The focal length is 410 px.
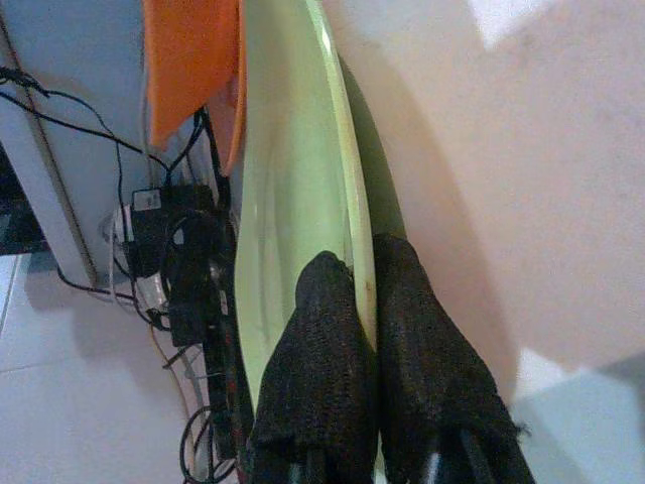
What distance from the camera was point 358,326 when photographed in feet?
0.226

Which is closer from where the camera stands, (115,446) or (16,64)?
(16,64)

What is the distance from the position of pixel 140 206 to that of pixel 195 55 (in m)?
0.344

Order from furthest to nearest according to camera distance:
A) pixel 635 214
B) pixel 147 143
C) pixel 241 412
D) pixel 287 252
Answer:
1. pixel 147 143
2. pixel 241 412
3. pixel 287 252
4. pixel 635 214

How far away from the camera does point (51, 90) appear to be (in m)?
0.444

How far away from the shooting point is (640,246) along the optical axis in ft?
0.222

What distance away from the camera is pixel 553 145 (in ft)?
0.254

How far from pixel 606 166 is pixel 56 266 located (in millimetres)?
793

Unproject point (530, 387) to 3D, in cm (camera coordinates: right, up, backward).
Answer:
(4.6, -3.2, -8.9)

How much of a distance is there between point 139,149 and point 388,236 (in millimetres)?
526

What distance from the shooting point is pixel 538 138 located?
0.080 metres

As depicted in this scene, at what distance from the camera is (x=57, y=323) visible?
63.1cm

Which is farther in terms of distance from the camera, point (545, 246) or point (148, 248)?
point (148, 248)

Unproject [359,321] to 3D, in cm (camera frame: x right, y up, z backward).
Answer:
(0.6, -1.3, -7.0)

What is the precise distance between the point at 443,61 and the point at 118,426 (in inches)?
24.81

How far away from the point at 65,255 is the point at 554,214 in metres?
0.699

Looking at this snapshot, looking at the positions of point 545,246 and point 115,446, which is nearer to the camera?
point 545,246

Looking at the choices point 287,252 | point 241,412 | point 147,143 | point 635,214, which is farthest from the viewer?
point 147,143

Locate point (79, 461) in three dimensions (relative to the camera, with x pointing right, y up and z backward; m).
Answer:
(-0.314, -0.276, -0.516)

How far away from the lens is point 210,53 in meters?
0.239

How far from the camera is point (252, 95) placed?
0.675 ft

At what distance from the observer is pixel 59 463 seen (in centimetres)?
51.3
